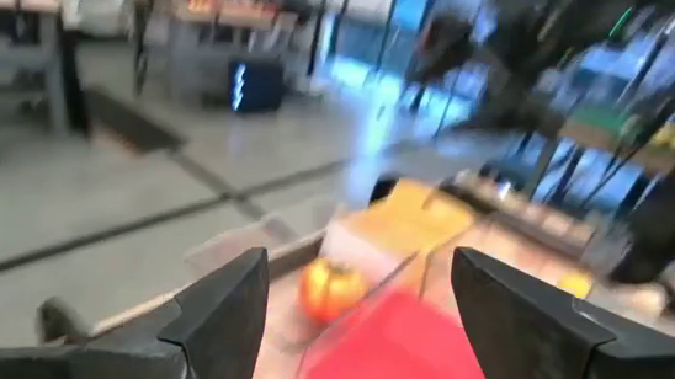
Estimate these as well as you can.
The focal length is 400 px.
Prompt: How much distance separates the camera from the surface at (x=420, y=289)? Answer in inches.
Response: approx. 21.2 in

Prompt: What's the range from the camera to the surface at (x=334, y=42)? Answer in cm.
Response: approx. 443.1 cm

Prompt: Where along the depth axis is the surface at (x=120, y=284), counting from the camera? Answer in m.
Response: approx. 1.530 m

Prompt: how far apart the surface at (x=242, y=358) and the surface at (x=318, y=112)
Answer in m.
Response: approx. 4.102 m

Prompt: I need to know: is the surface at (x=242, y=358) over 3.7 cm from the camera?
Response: yes

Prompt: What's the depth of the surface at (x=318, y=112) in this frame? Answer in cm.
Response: approx. 409.7 cm

